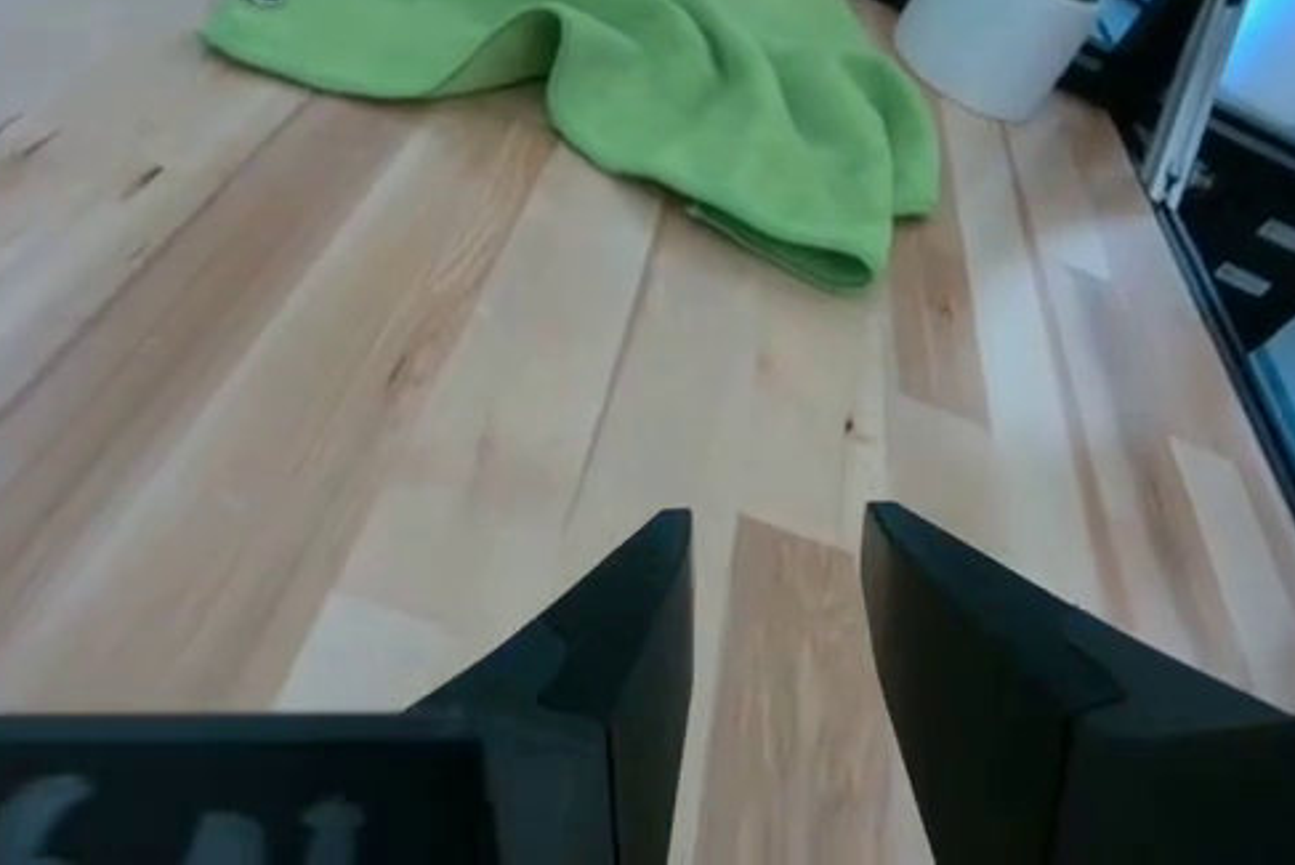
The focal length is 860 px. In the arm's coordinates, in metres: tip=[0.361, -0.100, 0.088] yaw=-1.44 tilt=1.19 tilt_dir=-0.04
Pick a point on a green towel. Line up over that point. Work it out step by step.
Green towel: at (610, 41)
Going straight down, the gripper lands at: (563, 802)
Error right in the picture ≈ -0.023 m, ignoring height (the point only appears right of the landing spot because of the viewpoint)
Error up in the picture ≈ 0.267 m
Picture right, in the arm's axes = (cos(yaw), sin(yaw)) = (cos(-1.44), sin(-1.44)) = (0.130, -0.991)
Picture up, in the arm's axes = (-sin(yaw), cos(yaw)) = (0.991, 0.130)
Move = error right × picture right + error up × picture up = -0.023 × (0.130, -0.991) + 0.267 × (0.991, 0.130) = (0.262, 0.058) m
Goal = tip + move = (0.361, -0.100) + (0.262, 0.058) = (0.623, -0.042) m
Distance to move = √(0.262² + 0.058²) = 0.268 m
Lined up already (within 0.02 m)? 0.268 ≥ 0.02, so no
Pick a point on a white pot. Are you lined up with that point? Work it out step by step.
White pot: at (993, 17)
Going straight down, the gripper lands at: (563, 802)
Error right in the picture ≈ 0.170 m
Error up in the picture ≈ 0.406 m
Picture right, in the arm's axes = (cos(yaw), sin(yaw)) = (cos(-1.44), sin(-1.44)) = (0.130, -0.991)
Picture up, in the arm's axes = (-sin(yaw), cos(yaw)) = (0.991, 0.130)
Move = error right × picture right + error up × picture up = 0.170 × (0.130, -0.991) + 0.406 × (0.991, 0.130) = (0.424, -0.116) m
Goal = tip + move = (0.361, -0.100) + (0.424, -0.116) = (0.785, -0.216) m
Distance to move = √(0.424² + (-0.116)²) = 0.440 m
Lined up (within 0.02 m)? 0.440 ≥ 0.02, so no
